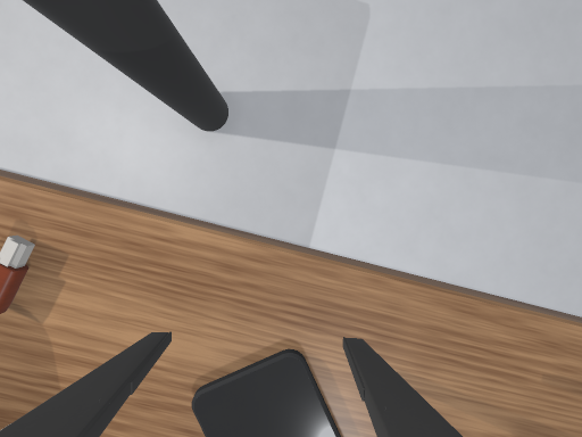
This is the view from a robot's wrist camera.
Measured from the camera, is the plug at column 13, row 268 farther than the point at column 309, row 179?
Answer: no
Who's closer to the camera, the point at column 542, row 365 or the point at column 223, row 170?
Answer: the point at column 542, row 365
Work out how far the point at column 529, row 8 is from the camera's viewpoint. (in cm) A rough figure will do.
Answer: 79 centimetres
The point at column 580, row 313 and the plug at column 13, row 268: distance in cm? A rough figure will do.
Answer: 111 centimetres
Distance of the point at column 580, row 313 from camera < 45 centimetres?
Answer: no
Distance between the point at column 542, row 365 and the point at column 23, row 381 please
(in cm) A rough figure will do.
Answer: 32 centimetres
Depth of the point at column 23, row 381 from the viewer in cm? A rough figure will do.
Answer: 21 centimetres
